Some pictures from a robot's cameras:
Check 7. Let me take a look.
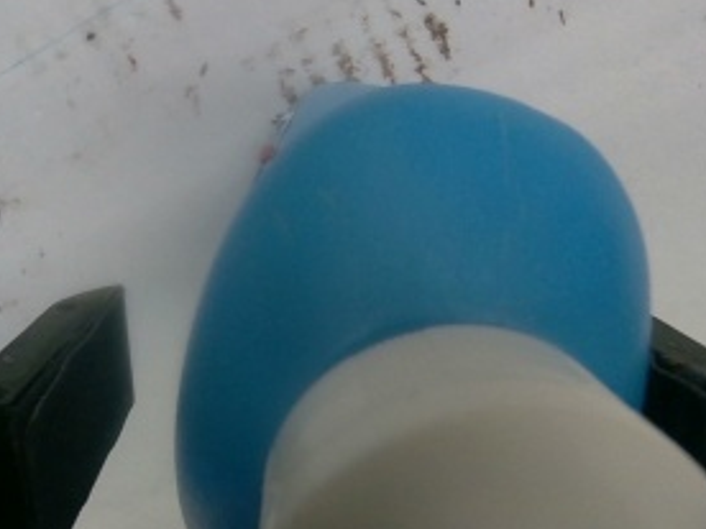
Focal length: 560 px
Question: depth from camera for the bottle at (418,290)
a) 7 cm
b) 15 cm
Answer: a

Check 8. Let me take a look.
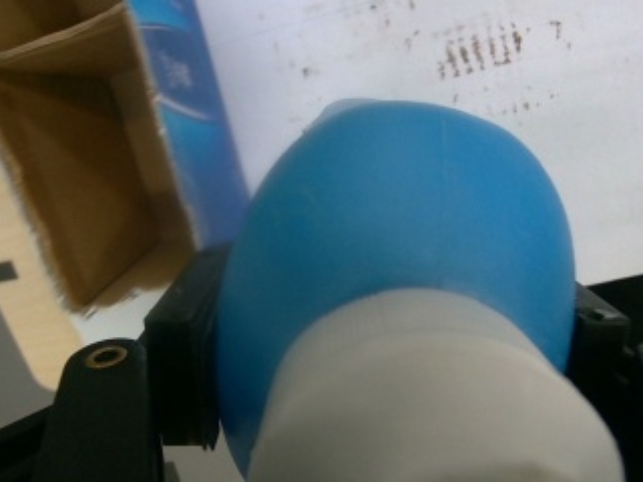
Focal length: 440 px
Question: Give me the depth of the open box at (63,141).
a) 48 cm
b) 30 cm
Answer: b

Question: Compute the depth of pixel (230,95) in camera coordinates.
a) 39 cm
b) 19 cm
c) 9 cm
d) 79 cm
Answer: a

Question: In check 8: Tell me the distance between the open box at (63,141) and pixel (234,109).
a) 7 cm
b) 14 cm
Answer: b

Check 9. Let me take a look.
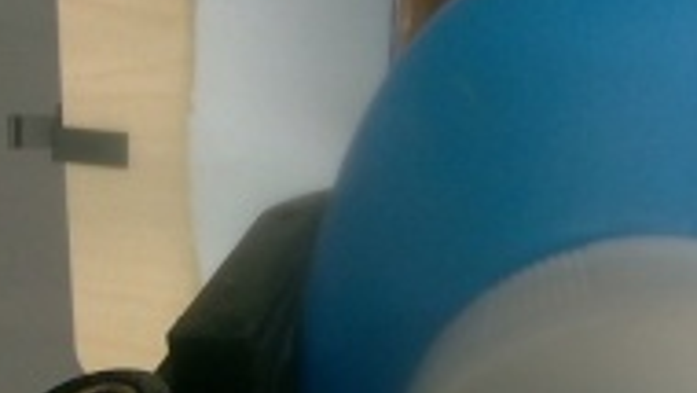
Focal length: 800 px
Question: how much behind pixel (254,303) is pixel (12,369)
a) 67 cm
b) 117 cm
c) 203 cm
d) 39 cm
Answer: b

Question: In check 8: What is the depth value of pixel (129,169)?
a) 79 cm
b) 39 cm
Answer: b

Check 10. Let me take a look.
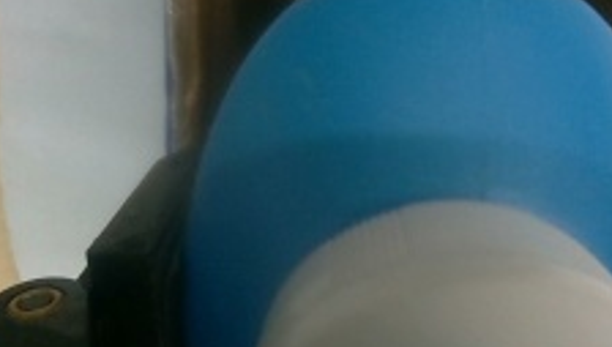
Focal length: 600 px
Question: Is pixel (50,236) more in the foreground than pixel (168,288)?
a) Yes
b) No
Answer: b

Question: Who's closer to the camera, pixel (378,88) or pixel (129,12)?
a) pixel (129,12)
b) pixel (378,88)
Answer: b

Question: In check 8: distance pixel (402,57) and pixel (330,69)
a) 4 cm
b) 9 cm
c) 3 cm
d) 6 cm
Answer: d

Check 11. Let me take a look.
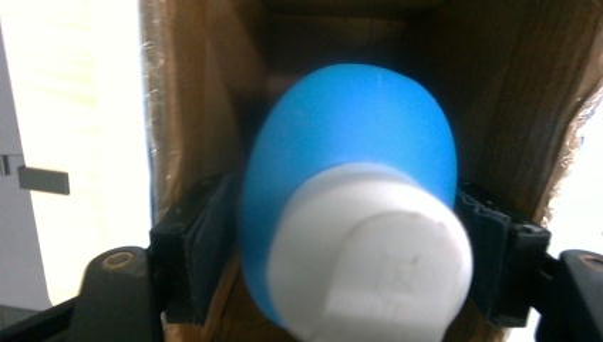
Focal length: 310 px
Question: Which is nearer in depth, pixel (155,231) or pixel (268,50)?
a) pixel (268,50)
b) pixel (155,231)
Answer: b

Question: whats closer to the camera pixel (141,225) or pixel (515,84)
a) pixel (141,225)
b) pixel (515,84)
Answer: b

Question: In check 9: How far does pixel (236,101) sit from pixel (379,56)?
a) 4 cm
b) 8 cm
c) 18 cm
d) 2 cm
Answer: b

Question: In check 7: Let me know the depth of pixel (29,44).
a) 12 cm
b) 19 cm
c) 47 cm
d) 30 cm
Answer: b

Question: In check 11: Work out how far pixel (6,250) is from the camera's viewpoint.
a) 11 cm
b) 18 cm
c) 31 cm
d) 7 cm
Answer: c

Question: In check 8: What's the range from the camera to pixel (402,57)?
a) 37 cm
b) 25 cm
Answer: a

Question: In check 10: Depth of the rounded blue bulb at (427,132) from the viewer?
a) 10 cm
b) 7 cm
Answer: b

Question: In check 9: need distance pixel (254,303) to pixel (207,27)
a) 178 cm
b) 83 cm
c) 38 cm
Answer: c

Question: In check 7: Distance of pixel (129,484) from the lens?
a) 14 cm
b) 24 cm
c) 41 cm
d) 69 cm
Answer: b

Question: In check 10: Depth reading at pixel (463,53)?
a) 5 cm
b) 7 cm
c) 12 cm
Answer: b

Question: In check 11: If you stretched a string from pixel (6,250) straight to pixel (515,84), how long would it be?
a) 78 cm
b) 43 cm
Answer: b

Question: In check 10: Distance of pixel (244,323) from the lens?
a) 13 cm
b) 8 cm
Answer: b

